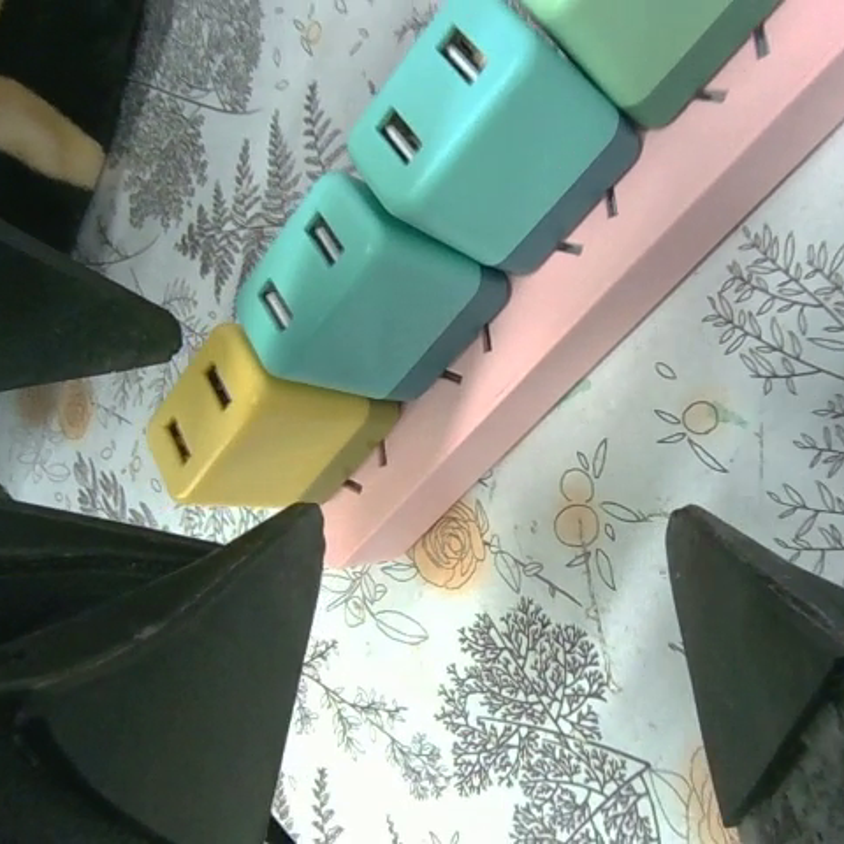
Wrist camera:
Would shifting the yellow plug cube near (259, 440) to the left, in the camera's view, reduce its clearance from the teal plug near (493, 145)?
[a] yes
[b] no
b
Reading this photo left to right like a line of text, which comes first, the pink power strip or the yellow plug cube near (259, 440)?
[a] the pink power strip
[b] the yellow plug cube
b
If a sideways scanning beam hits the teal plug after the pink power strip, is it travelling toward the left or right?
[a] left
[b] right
a
